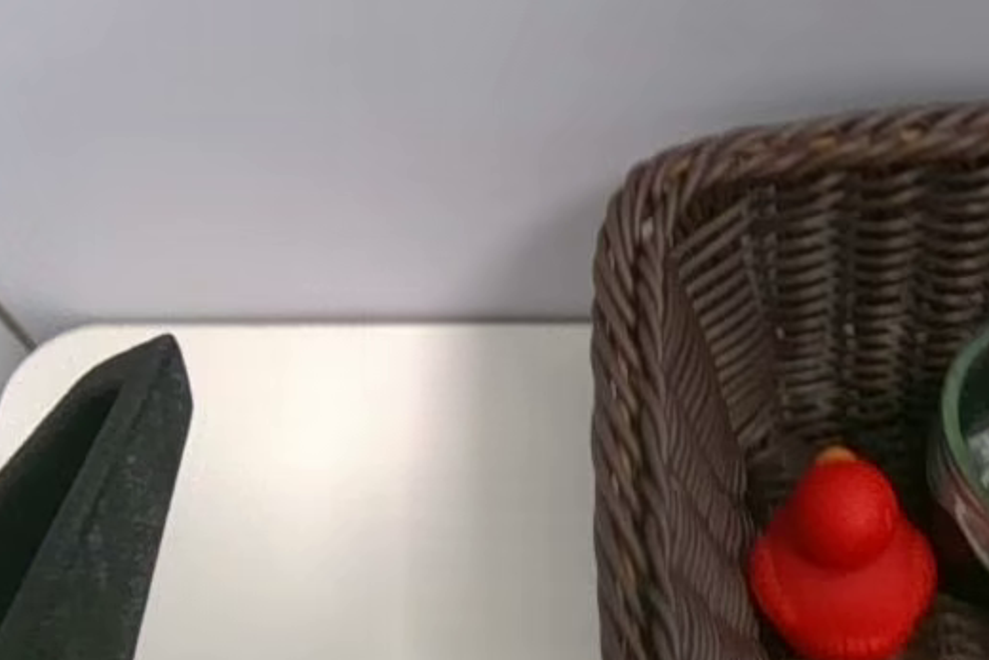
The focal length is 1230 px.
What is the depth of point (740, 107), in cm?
31.2
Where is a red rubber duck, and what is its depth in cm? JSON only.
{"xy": [841, 569], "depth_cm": 30.4}
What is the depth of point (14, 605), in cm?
8.7
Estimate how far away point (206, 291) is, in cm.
40.3
